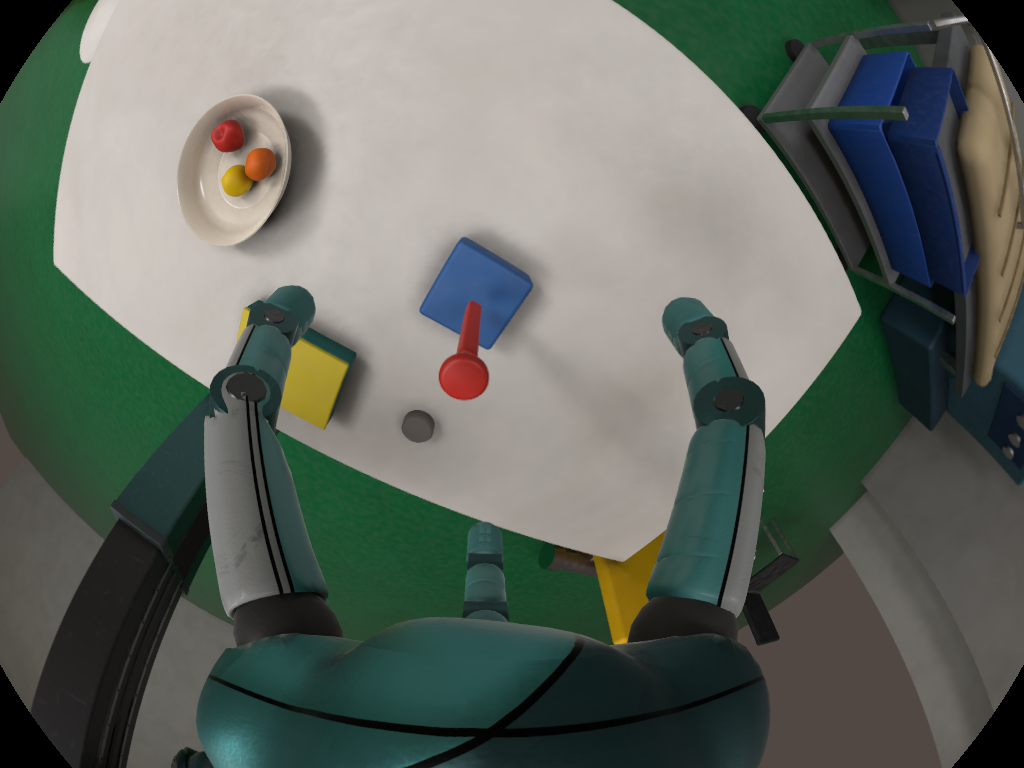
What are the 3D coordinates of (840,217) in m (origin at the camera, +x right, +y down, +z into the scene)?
(1.417, -0.718, 0.919)

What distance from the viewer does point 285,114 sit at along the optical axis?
0.944ft

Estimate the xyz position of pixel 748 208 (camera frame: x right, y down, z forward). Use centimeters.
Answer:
(33.9, -25.2, 38.1)

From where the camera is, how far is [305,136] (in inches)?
12.19

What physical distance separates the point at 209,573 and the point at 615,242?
4.493m

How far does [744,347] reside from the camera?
1.629 feet

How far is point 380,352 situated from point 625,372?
1.174ft

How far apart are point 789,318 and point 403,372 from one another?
64.5 centimetres

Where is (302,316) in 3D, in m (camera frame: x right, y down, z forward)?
(-0.070, -0.023, 0.102)

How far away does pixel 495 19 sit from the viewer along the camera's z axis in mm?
254

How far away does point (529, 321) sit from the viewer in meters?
0.461

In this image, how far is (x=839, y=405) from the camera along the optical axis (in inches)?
63.46

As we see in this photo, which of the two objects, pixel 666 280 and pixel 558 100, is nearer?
pixel 558 100

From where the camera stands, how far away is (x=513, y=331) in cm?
46.7

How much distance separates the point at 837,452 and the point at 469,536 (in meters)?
3.088

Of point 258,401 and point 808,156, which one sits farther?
point 808,156

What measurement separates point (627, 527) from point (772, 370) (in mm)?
451

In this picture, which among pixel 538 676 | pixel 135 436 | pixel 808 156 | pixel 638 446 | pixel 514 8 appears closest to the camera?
pixel 538 676

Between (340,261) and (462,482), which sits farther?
(462,482)

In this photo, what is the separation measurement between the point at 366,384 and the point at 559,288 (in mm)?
309

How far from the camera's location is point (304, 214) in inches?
14.27

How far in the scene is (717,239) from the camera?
40.7 cm

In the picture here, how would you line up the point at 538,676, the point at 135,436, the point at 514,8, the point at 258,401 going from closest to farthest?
the point at 538,676, the point at 258,401, the point at 514,8, the point at 135,436
